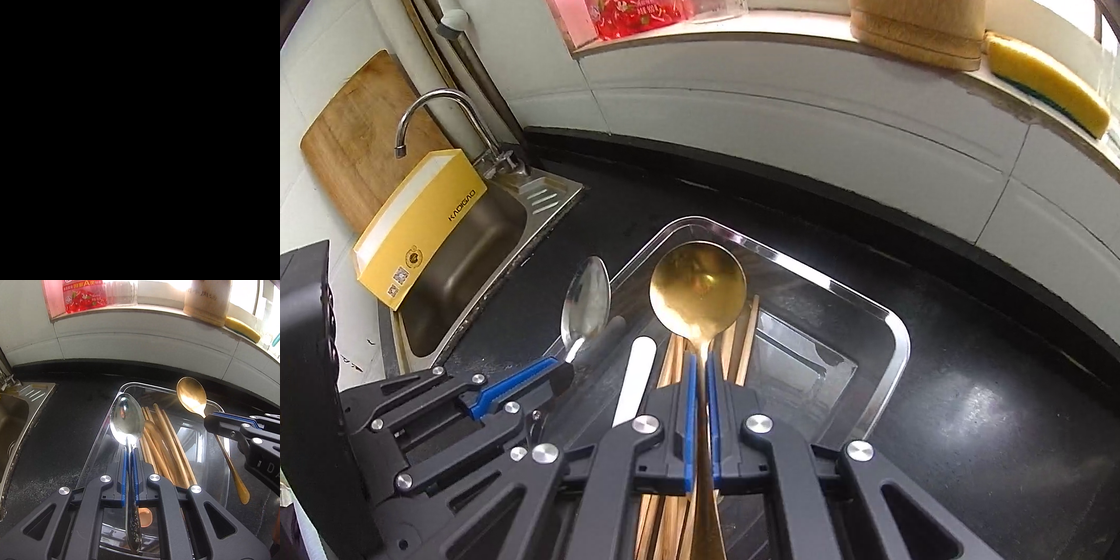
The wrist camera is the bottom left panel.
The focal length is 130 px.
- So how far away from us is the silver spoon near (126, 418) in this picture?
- About 14.1 centimetres
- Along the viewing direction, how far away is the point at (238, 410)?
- About 28.8 centimetres
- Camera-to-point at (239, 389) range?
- About 28.3 centimetres
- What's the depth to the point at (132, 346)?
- About 26.8 centimetres
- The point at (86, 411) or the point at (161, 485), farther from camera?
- The point at (86, 411)
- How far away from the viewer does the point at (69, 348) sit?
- About 28.1 centimetres
